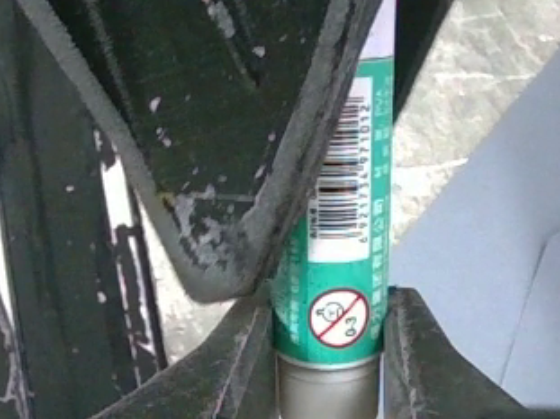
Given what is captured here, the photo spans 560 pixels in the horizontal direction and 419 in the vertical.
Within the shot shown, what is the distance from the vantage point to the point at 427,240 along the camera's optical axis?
1.162ft

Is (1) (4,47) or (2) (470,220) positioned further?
(1) (4,47)

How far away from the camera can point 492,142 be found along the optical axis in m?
0.356

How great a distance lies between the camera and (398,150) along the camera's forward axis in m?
0.364

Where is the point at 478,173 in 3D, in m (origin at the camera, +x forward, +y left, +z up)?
(0.355, -0.092, 0.017)

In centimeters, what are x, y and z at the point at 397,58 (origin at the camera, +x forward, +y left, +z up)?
(12.9, -2.0, 2.5)

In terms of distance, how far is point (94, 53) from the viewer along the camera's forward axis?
108 mm

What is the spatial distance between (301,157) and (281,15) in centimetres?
1.9

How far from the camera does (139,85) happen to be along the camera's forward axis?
0.109m

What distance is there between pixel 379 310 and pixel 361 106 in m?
0.033

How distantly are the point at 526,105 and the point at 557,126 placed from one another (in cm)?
1.7

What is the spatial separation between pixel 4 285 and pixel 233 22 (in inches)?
12.06

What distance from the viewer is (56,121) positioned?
1.276ft

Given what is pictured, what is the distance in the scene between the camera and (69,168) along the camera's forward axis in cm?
38.4

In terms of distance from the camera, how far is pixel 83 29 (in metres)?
0.107

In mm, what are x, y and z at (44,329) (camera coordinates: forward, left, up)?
(372, 106, -55)

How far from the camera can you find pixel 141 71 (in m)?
0.108

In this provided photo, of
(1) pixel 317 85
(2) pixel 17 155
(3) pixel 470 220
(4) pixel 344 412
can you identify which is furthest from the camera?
(2) pixel 17 155

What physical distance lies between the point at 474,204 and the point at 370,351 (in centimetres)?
24.2

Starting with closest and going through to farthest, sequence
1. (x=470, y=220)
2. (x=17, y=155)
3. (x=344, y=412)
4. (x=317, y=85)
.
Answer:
(x=317, y=85) < (x=344, y=412) < (x=470, y=220) < (x=17, y=155)

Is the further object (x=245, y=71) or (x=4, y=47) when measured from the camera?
(x=4, y=47)

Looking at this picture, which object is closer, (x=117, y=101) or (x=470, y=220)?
(x=117, y=101)

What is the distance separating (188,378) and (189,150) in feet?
0.101
